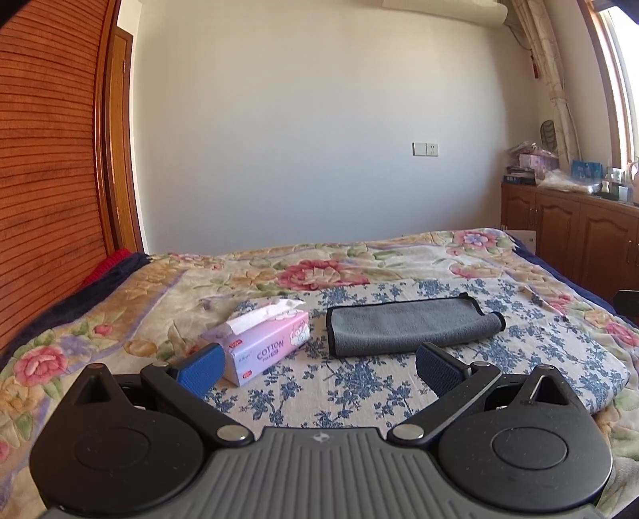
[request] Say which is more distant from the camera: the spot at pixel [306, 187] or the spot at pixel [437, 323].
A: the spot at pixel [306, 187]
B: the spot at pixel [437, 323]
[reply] A: the spot at pixel [306, 187]
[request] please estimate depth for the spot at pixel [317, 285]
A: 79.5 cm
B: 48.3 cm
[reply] A: 79.5 cm
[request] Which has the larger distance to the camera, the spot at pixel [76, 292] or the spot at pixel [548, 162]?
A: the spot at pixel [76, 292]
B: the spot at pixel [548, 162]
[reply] B: the spot at pixel [548, 162]
